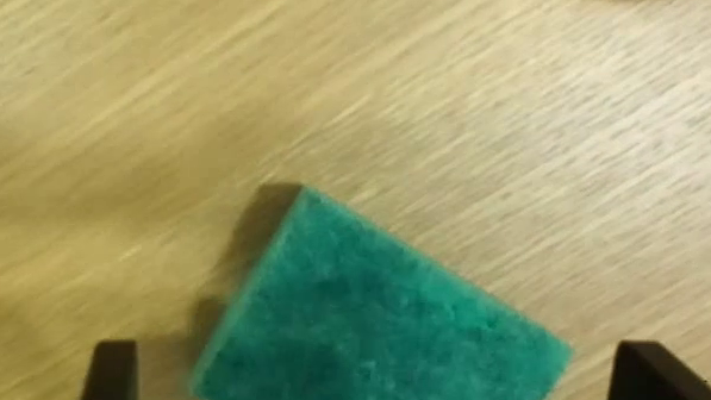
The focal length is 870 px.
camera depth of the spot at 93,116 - 22.3 cm
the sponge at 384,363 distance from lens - 22.9 cm
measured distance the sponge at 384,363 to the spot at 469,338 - 2.3 cm
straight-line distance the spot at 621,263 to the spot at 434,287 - 6.0 cm
